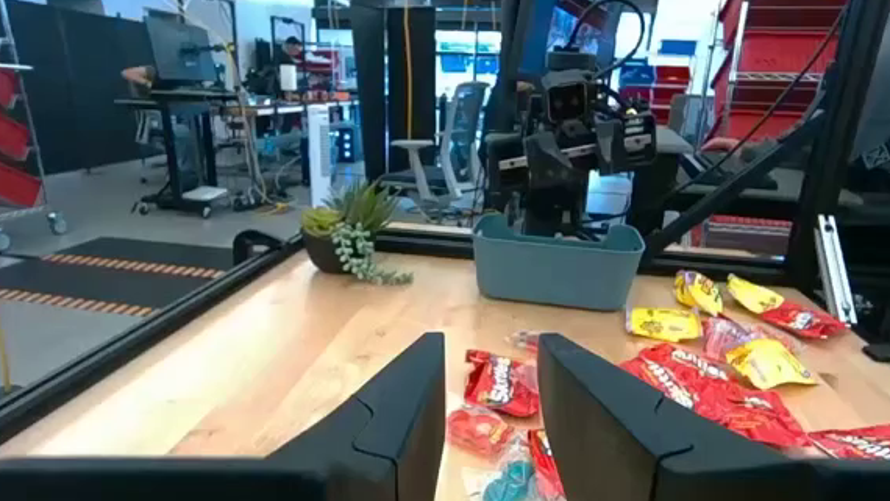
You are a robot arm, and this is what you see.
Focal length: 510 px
Prompt: How far is the red packet at 501,384 from my fingertips in millimeters?
Response: 321

